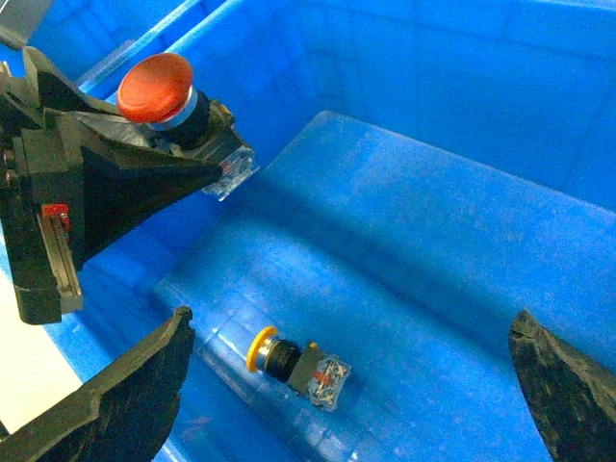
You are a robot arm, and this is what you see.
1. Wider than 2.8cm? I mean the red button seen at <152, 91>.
Yep.
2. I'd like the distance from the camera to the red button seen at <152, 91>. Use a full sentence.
The distance between the lens and the red button seen at <152, 91> is 6.6in.
